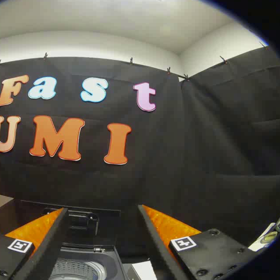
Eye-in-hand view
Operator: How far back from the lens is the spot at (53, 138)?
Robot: Approximately 896 mm.
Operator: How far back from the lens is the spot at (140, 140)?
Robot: Approximately 1120 mm.
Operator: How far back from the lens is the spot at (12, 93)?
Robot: Approximately 831 mm.
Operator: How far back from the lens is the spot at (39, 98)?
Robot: Approximately 917 mm.
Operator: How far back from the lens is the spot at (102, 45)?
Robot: Approximately 1360 mm.
